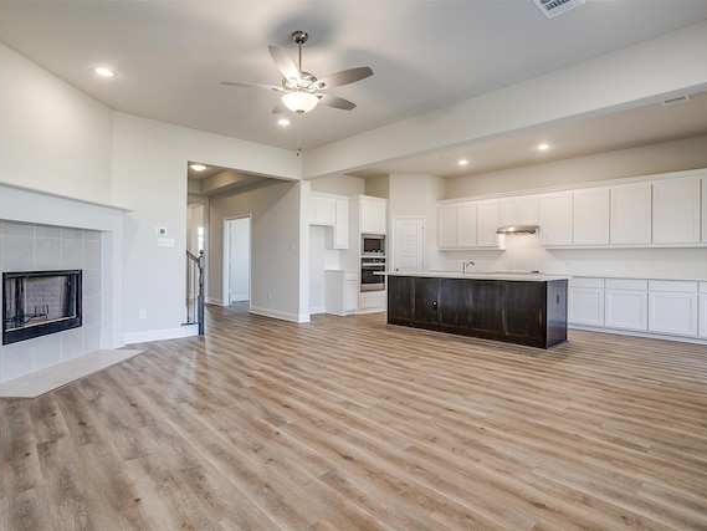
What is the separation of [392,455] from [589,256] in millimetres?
6243

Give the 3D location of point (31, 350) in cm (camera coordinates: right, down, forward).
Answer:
(-315, 83, 379)

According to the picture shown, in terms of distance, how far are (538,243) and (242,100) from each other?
225 inches

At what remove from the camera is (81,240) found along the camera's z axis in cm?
449

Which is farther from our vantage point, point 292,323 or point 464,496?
point 292,323

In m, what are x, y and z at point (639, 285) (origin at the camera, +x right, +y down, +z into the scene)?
(4.20, 0.29, 5.86)

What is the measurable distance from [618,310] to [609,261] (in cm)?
108

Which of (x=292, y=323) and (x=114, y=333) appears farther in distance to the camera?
(x=292, y=323)

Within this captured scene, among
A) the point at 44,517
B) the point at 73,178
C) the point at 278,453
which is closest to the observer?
the point at 44,517

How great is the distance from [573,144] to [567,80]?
2802 millimetres

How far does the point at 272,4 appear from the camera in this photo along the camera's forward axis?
9.45ft

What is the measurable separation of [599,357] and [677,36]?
324 centimetres

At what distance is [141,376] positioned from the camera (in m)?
3.79

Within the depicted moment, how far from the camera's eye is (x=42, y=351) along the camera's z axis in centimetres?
393

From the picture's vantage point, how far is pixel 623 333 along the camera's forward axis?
608 centimetres

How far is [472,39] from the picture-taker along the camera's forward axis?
337 cm

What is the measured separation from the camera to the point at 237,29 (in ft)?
10.5

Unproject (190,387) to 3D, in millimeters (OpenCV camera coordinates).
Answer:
(-1446, 1080, 3461)

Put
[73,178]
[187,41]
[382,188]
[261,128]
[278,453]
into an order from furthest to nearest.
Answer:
[382,188]
[261,128]
[73,178]
[187,41]
[278,453]

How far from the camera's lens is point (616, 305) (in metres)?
6.09

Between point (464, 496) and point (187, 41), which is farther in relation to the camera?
point (187, 41)

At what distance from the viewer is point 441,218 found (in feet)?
28.4

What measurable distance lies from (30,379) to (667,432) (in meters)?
5.14
